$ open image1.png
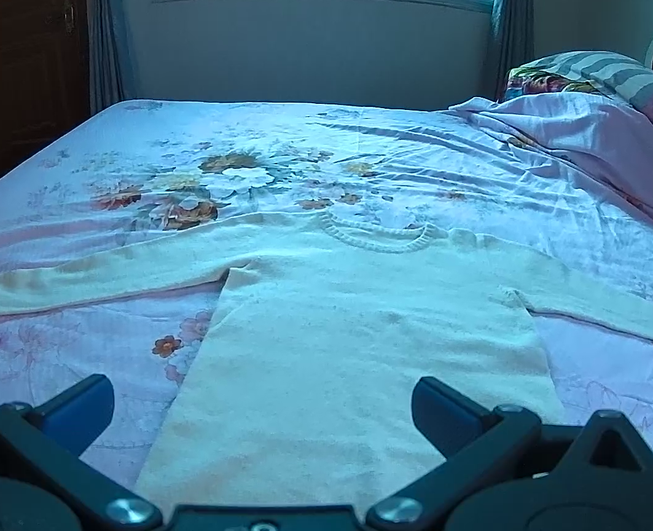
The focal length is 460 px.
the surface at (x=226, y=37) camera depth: 75 inches
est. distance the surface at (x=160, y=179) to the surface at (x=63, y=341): 18 inches
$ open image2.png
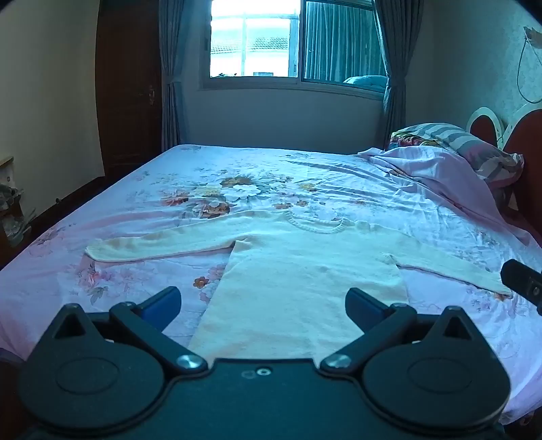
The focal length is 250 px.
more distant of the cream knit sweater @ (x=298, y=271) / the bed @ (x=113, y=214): the bed
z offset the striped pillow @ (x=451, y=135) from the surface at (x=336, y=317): 21 inches
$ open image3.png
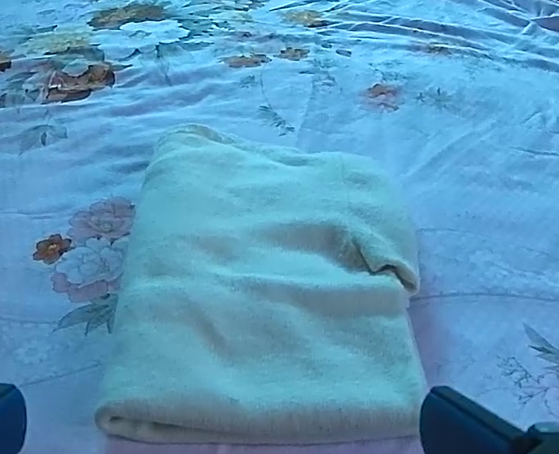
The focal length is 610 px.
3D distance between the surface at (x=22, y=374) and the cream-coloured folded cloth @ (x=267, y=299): 6 inches
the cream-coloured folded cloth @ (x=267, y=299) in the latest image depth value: 14 inches
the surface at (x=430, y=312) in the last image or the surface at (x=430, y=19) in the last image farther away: the surface at (x=430, y=19) in the last image
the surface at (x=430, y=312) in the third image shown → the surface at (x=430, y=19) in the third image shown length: 25 inches
